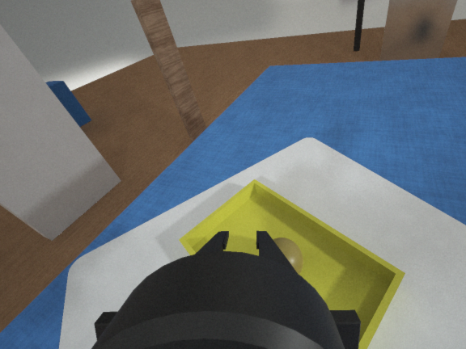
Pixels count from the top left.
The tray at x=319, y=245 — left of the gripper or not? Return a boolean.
False
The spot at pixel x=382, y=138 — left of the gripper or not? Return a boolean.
False
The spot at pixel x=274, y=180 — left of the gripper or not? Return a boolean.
False
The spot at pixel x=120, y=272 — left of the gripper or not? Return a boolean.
True
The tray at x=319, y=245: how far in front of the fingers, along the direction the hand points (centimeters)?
6.9 centimeters.
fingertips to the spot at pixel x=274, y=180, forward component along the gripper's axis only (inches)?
6.7 inches.
